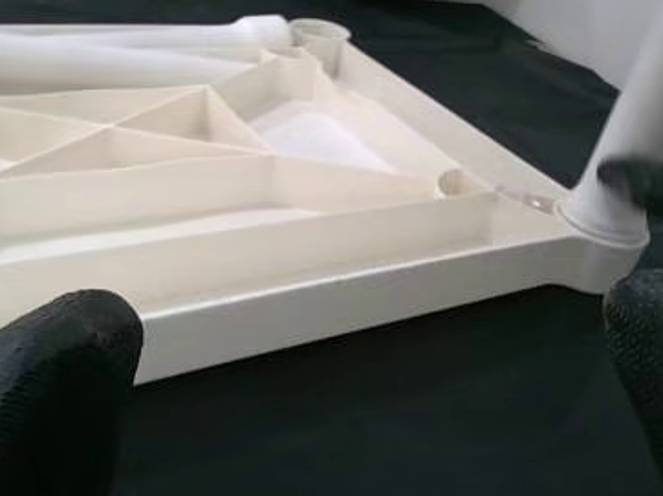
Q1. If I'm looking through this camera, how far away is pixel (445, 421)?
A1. It's 0.316 m away.

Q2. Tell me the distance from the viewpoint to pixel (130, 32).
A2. Roughly 0.515 m from the viewpoint.

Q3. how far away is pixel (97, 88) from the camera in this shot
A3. Around 0.480 m.

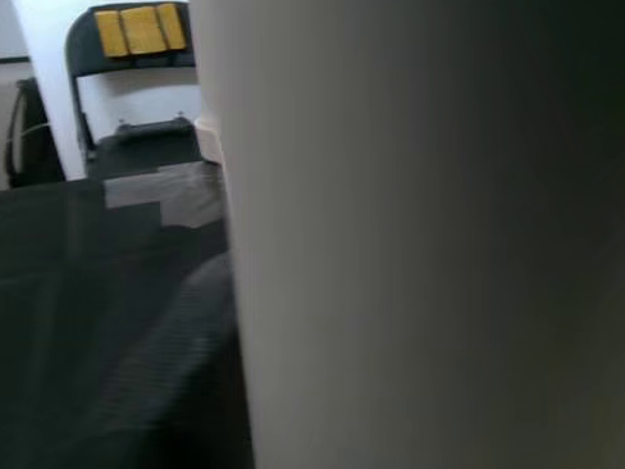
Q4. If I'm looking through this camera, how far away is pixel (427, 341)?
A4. It's 0.043 m away.

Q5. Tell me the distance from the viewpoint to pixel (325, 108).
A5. Roughly 0.035 m from the viewpoint.

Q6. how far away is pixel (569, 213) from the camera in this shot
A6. Around 0.034 m.

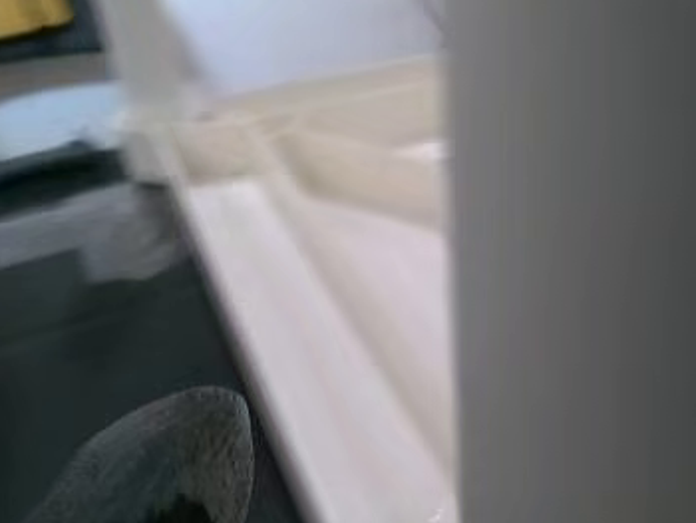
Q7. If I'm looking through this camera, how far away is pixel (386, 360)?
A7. It's 0.280 m away.

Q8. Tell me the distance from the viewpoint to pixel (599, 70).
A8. Roughly 0.045 m from the viewpoint.

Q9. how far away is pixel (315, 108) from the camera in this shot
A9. Around 0.503 m.

